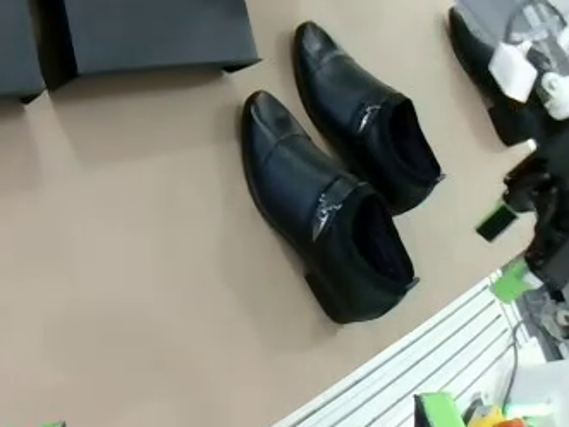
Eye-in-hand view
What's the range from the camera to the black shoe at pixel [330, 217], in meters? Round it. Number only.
0.60
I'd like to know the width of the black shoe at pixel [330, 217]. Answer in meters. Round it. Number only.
0.10
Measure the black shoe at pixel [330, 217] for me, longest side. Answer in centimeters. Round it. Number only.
27
